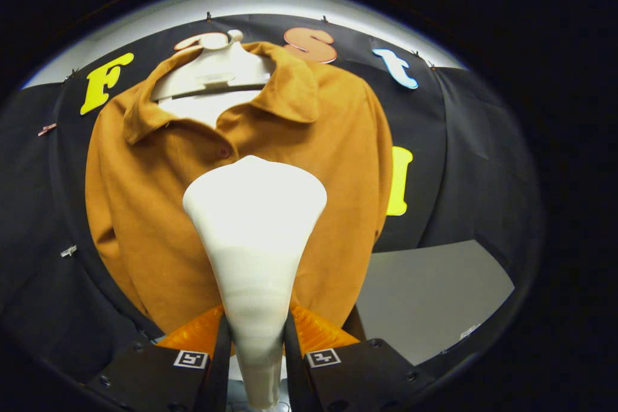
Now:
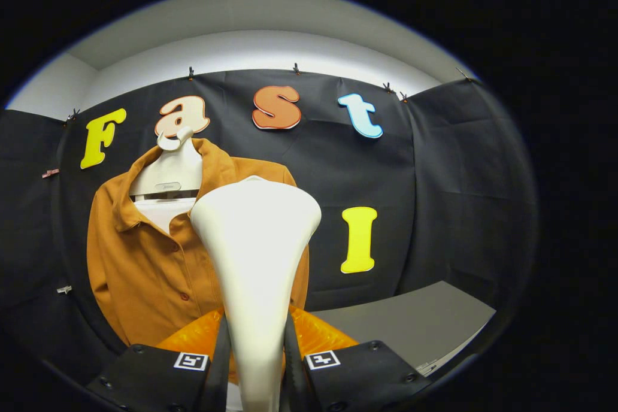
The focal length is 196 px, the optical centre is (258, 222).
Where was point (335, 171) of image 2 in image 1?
hidden
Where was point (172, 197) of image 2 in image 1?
[217, 92]
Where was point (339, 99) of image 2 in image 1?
[374, 50]
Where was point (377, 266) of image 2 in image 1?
[408, 211]
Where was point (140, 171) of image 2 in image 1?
[168, 72]
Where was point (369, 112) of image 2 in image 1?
[404, 67]
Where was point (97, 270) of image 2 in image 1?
[99, 211]
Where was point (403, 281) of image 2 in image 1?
[427, 235]
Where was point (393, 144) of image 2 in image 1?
[427, 98]
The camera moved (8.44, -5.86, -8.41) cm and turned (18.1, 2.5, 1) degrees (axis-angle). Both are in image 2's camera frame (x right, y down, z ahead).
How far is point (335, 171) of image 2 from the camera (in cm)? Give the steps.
Match in image 1: hidden, so can't triangulate
Depth ≈ 76.7 cm
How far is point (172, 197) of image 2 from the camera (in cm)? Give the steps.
Match in image 1: (217, 92)
Lens distortion: too large to triangulate
Depth ≈ 28.6 cm
